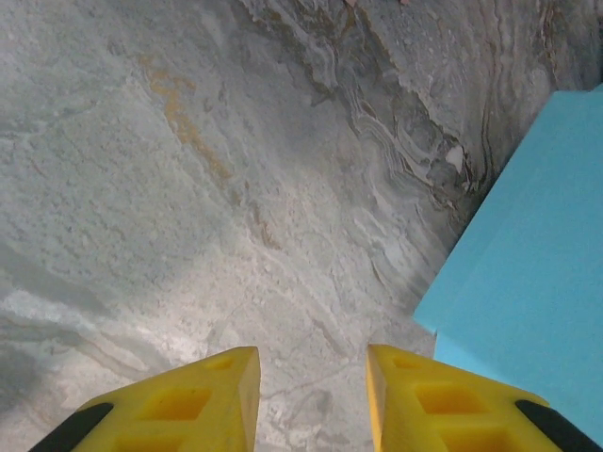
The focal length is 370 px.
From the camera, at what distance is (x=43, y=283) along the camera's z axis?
171mm

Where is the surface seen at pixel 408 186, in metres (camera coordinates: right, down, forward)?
(0.075, -0.029, 0.272)

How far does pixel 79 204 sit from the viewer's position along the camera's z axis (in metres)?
0.173

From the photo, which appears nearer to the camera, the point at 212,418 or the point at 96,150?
the point at 212,418

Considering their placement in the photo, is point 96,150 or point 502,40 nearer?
point 96,150

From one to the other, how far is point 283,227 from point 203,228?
48 mm

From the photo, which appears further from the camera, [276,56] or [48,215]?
[276,56]

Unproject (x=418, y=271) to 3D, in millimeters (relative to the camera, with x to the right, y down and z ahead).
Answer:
(90, 36, 295)

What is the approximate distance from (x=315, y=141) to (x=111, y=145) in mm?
112

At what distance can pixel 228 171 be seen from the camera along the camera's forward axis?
20.5 centimetres

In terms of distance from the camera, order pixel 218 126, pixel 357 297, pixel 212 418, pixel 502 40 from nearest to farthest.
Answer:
1. pixel 212 418
2. pixel 218 126
3. pixel 357 297
4. pixel 502 40

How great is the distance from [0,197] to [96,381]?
0.102m

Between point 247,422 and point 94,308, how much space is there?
14.0 centimetres

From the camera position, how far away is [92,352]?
7.39 inches

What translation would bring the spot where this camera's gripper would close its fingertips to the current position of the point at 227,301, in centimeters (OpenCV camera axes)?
(-4.8, 0.9, 12.6)

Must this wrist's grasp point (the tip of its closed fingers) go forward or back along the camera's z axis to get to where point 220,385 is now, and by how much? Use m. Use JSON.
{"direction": "back", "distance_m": 0.023}

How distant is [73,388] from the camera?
7.33 inches

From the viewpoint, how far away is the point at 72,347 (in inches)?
7.17

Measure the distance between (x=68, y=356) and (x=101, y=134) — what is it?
0.111 m

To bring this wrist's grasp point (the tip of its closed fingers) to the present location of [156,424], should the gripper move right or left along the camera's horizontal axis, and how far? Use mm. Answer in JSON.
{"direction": "left", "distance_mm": 25}

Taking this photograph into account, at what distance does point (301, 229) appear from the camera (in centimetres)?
23.4

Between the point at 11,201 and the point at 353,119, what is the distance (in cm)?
18.7

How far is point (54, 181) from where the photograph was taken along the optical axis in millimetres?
166

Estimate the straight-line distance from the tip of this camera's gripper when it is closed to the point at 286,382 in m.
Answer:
0.174

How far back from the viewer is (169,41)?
178mm

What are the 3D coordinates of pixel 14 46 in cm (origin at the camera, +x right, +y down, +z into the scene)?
(-12.0, -7.4, 15.1)

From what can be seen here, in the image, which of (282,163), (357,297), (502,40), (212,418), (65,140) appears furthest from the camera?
(502,40)
